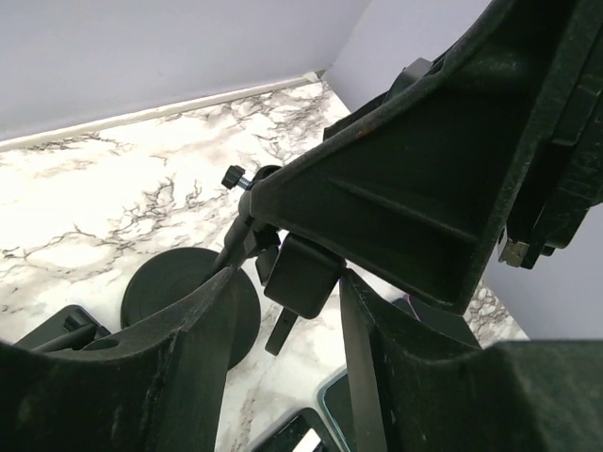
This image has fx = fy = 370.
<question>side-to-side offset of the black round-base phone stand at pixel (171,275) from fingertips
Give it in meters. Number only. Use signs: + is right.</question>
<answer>-0.104</answer>
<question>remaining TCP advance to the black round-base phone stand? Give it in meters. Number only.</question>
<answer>0.086</answer>
